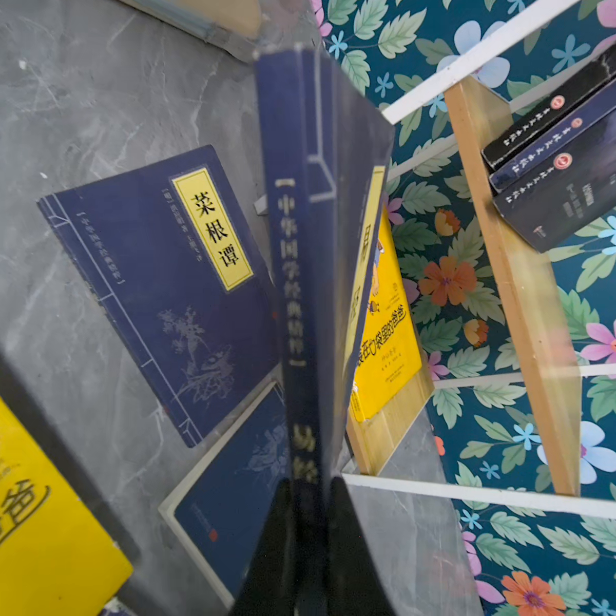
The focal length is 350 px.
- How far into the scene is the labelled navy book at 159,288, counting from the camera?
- About 253 millimeters.
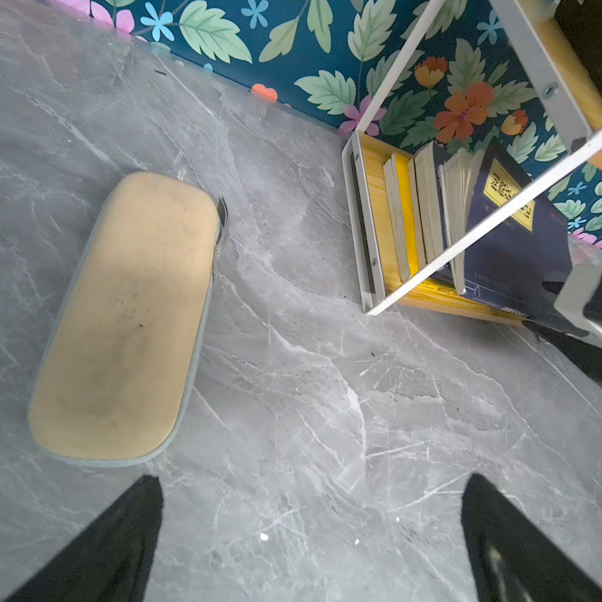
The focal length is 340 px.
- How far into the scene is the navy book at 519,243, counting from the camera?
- About 346 millimeters.
